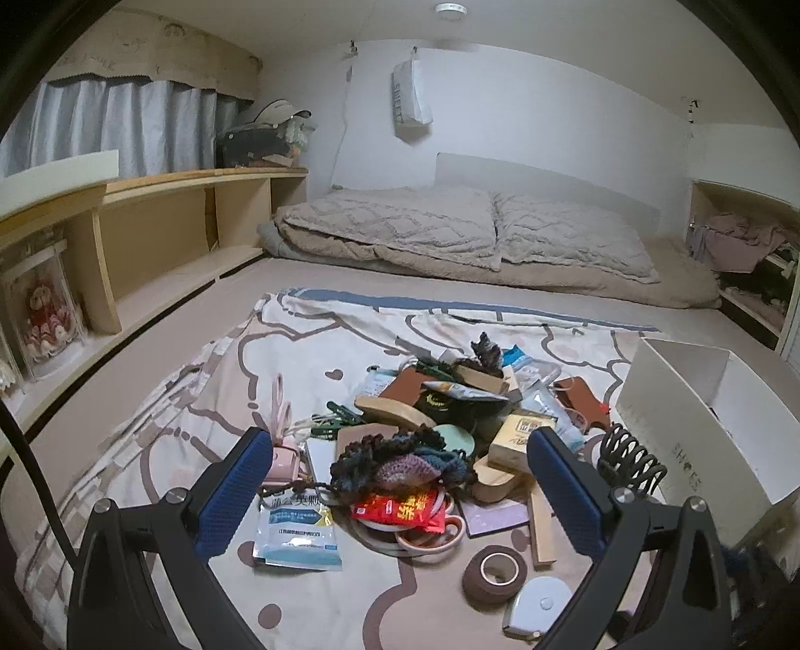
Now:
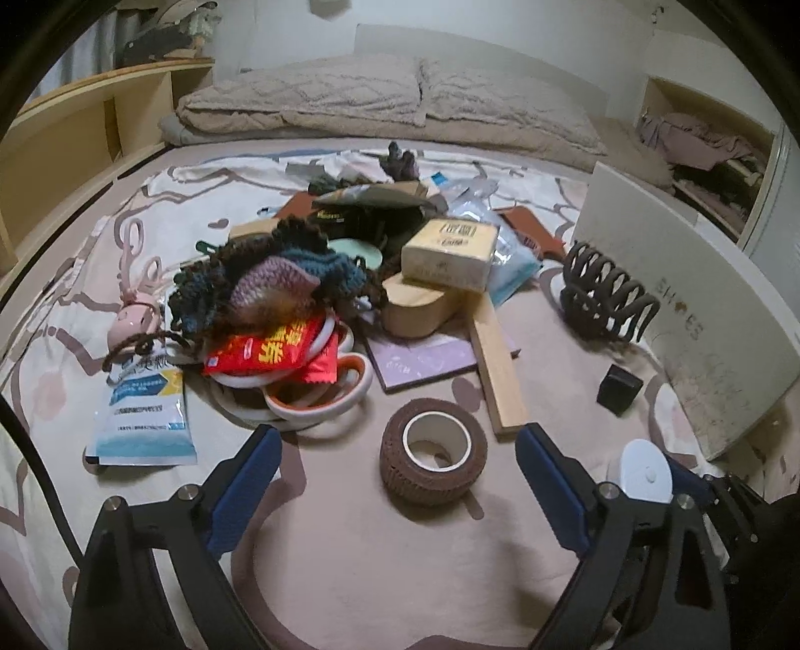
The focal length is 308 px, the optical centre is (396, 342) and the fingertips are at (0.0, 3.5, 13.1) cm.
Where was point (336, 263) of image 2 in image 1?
[451, 461]
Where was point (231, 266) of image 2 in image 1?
[379, 453]
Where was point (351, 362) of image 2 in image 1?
[452, 521]
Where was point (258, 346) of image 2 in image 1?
[396, 507]
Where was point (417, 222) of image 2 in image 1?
[498, 408]
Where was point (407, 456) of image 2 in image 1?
[482, 576]
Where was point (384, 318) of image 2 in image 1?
[472, 488]
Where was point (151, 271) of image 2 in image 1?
[284, 413]
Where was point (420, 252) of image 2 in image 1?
[501, 448]
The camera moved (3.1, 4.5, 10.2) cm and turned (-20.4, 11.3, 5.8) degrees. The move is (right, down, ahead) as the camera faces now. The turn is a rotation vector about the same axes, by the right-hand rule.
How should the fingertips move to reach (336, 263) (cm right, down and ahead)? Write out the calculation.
Same point in image 1: (451, 461)
Lens distortion: too large to triangulate
Depth ≈ 14.7 cm
Right of the camera ≈ -3.0 cm
Down from the camera ≈ -3.9 cm
Offset = (right, down, depth) - fingertips = (-3.0, -3.9, 14.7) - (0.0, 3.5, 13.1) = (-3.0, -7.4, 1.6) cm
If I closed now, would that point be between the fingertips? no
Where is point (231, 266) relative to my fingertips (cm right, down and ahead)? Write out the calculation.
Same point in image 1: (379, 453)
Lens distortion: too large to triangulate
Depth ≈ 13.9 cm
Right of the camera ≈ -8.5 cm
Down from the camera ≈ -3.9 cm
Offset = (right, down, depth) - fingertips = (-8.5, -3.9, 13.9) - (0.0, 3.5, 13.1) = (-8.5, -7.4, 0.8) cm
If I closed now, would that point be between the fingertips? no
